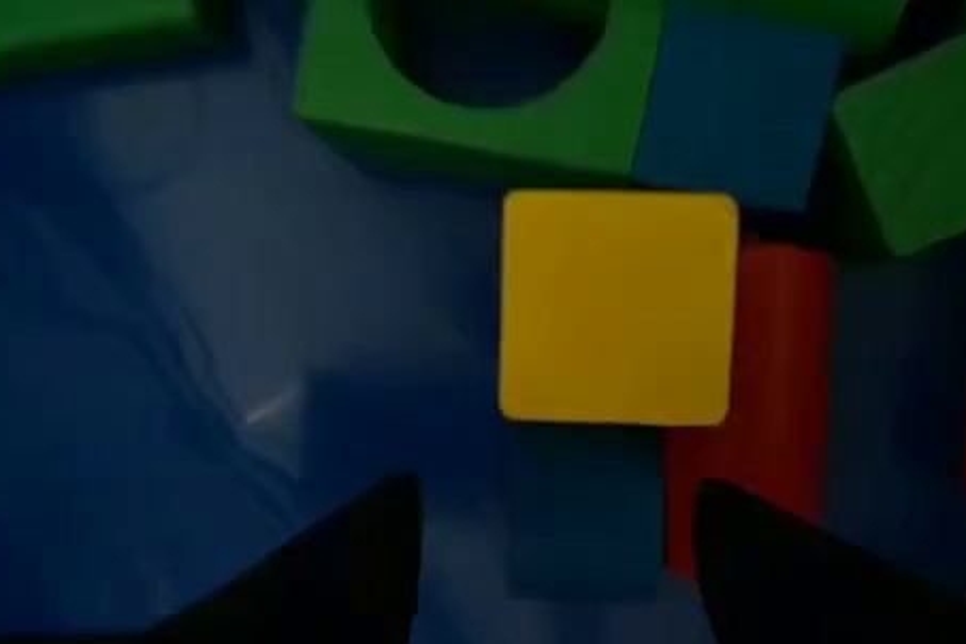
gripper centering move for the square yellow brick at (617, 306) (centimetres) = right: 1, then up: 3
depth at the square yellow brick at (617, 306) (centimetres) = 9
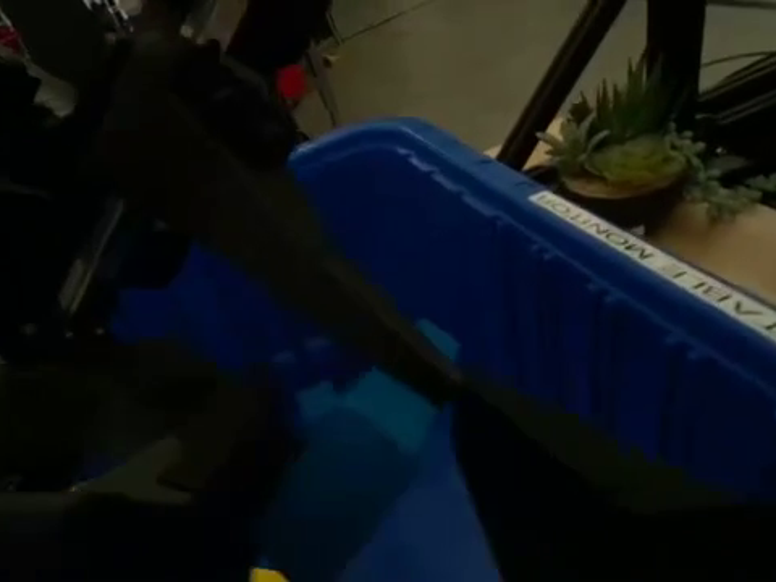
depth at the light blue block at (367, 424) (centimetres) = 10
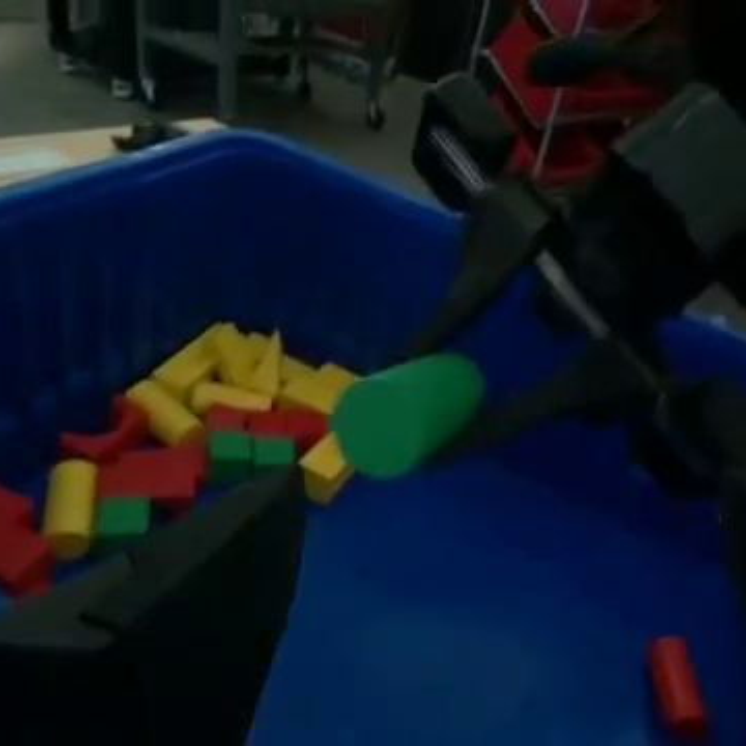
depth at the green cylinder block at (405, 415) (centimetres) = 21
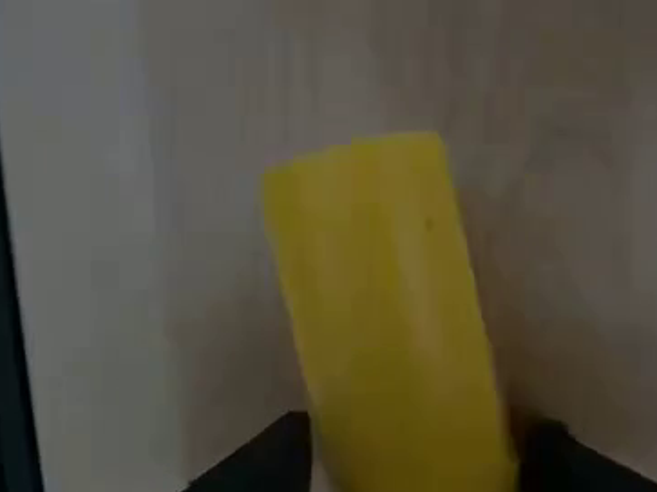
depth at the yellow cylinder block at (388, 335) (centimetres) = 9
